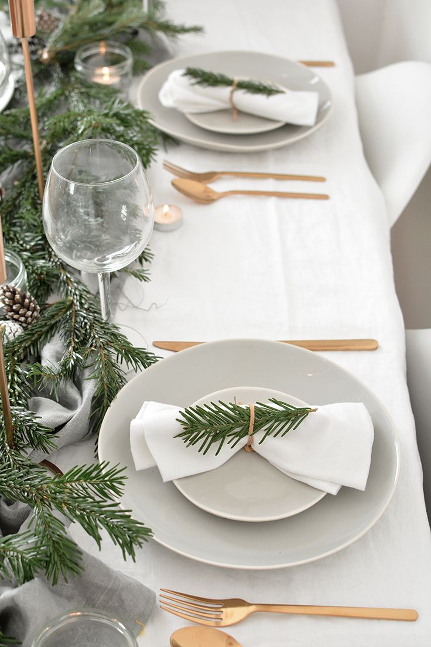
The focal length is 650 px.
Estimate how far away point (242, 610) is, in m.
0.563
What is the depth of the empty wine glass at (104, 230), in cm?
69.4
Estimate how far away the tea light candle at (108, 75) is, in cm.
125.8
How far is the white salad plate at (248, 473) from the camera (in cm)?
62.6
